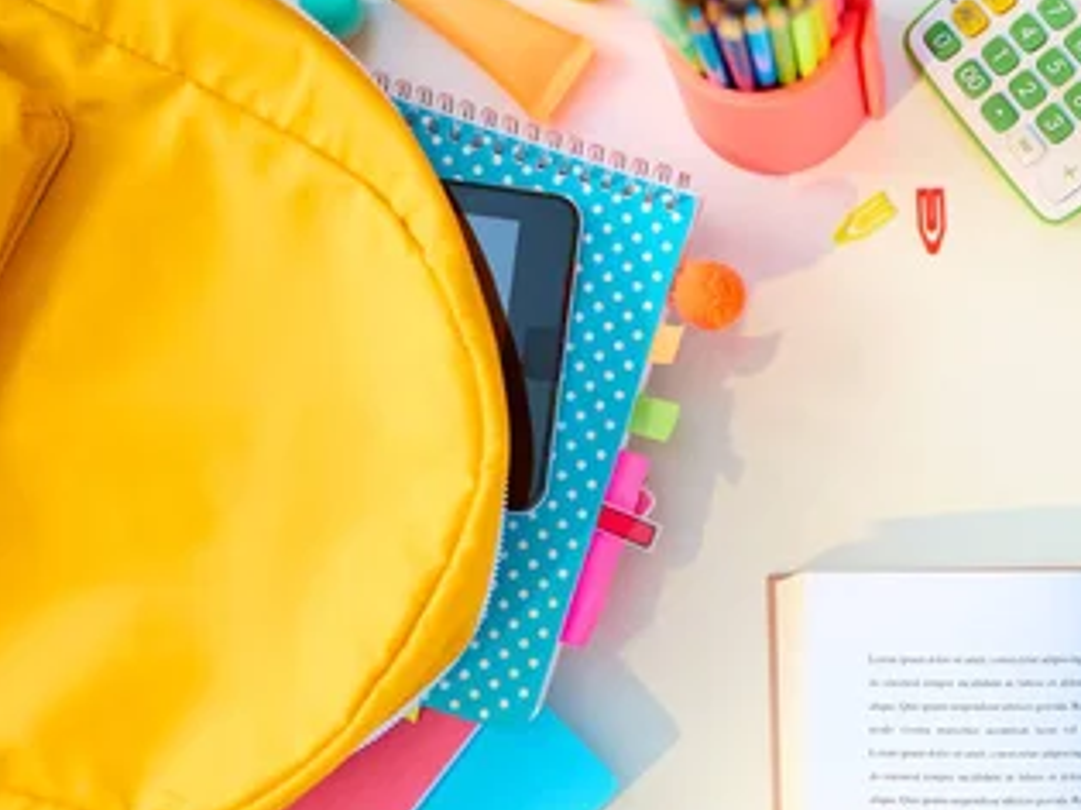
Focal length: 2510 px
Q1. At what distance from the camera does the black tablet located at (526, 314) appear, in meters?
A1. 0.953

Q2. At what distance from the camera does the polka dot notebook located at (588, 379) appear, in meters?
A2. 0.956

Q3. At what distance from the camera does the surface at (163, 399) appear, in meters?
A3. 0.910

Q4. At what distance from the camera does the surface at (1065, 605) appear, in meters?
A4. 0.978

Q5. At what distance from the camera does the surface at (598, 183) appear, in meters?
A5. 0.962

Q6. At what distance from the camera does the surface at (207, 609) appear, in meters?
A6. 0.911

